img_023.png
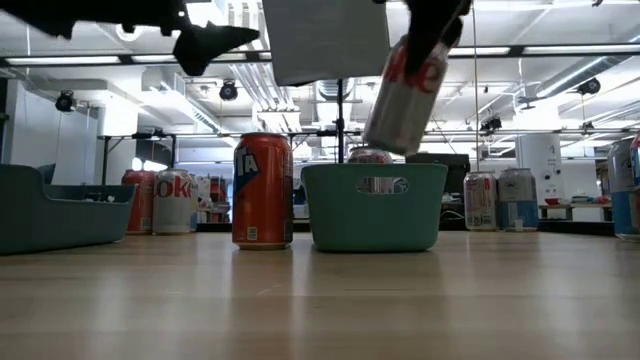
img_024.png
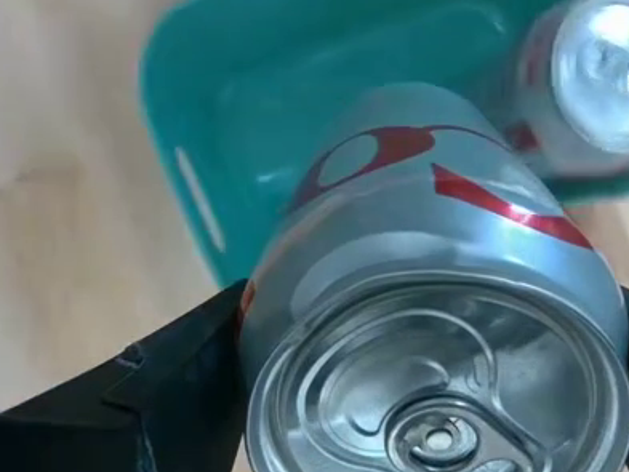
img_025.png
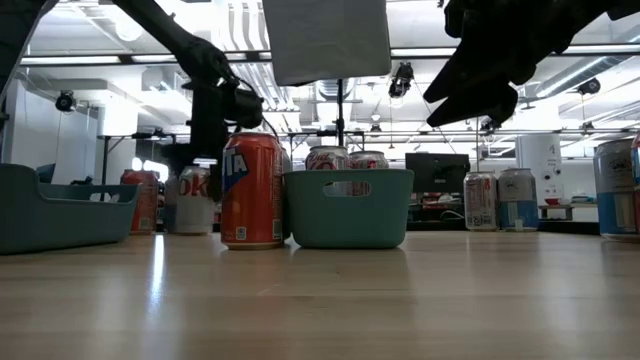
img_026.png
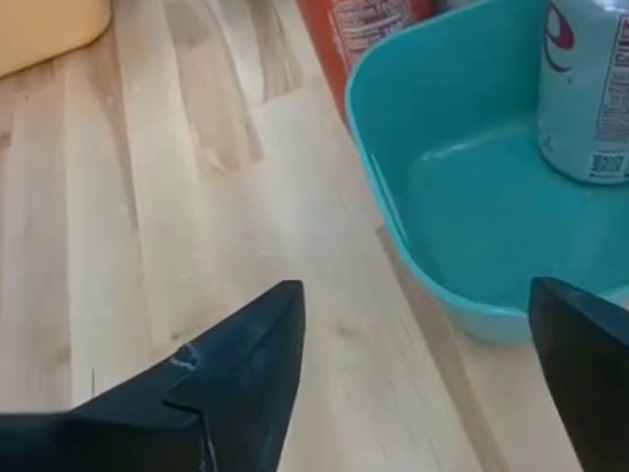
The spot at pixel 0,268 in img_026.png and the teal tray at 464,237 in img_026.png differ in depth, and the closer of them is the teal tray at 464,237 in img_026.png.
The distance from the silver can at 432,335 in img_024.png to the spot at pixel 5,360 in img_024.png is 28.6 centimeters.
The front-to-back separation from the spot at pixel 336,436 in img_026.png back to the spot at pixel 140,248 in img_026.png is 9.0 centimeters.
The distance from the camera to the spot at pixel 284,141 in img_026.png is 33.3 centimeters.
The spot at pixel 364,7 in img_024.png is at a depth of 26.4 centimeters.
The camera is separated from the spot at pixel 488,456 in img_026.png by 20.8 centimeters.
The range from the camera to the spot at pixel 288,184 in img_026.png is 31.3 centimeters.
